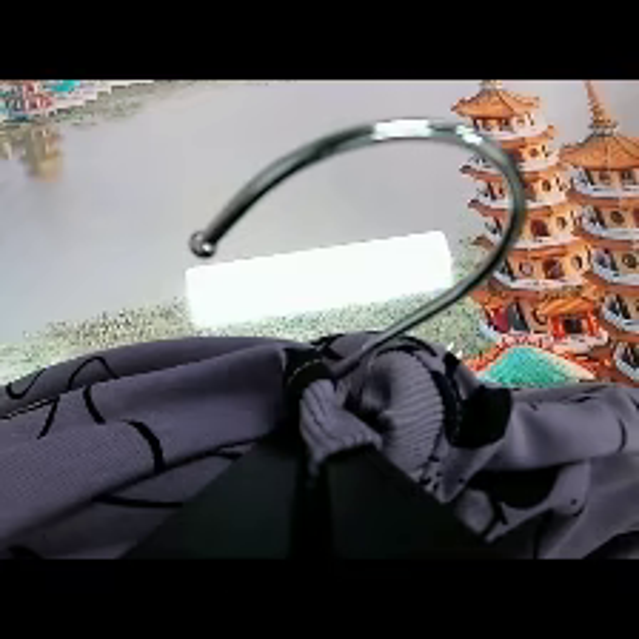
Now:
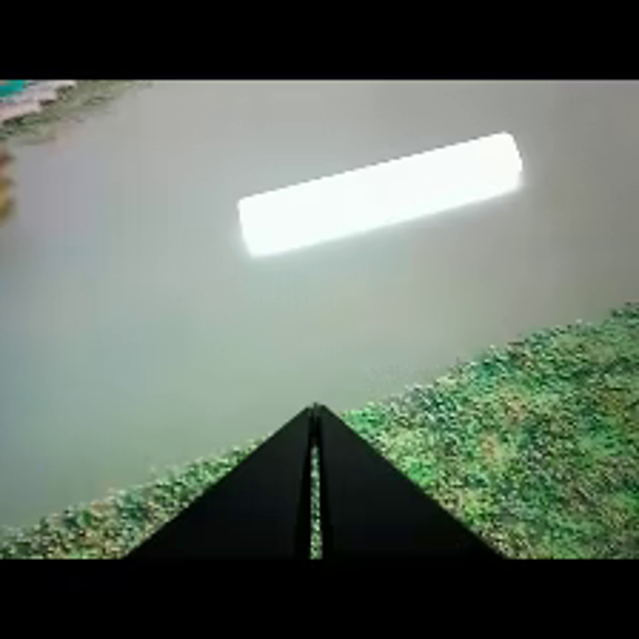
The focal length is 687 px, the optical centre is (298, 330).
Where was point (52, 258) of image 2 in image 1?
[16, 243]
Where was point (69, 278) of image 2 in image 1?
[30, 260]
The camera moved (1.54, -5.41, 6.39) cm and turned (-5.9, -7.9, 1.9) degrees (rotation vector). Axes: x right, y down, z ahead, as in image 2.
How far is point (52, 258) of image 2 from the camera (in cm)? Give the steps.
Same point in image 1: (16, 243)
Lens distortion: small
With the camera's turn undone = (16, 243) rotated by (5.9, 7.9, -1.9) degrees = (114, 183)
Disparity in y = 183 - 258 = -75 px
Pixels from centre = 183 - 330 = -147 px
Depth = (focal length · move down - pixels from centre · move ahead) / disparity = (687 · (-5.41) - (-147) · 6.39) / (-75) = (-3716.67 - (-939.33)) / (-75) = -2777.34 / (-75) = 37.0 cm
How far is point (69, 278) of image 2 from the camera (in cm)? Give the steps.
Same point in image 1: (30, 260)
Lens distortion: small
With the camera's turn undone = (30, 260) rotated by (5.9, 7.9, -1.9) degrees = (128, 199)
Disparity in y = 199 - 278 = -79 px
Pixels from centre = 199 - 330 = -131 px
Depth = (focal length · move down - pixels from centre · move ahead) / disparity = (687 · (-5.41) - (-131) · 6.39) / (-79) = (-3716.67 - (-837.09)) / (-79) = -2879.58 / (-79) = 36.5 cm
